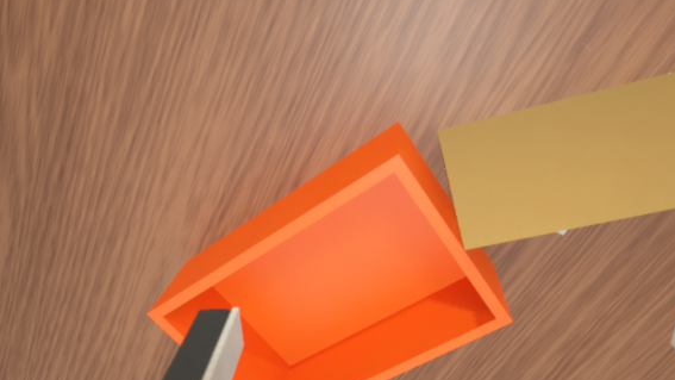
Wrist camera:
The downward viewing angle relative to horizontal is 66°.
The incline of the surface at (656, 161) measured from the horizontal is 74°.
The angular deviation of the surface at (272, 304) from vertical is 90°.
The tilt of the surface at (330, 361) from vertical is 0°.
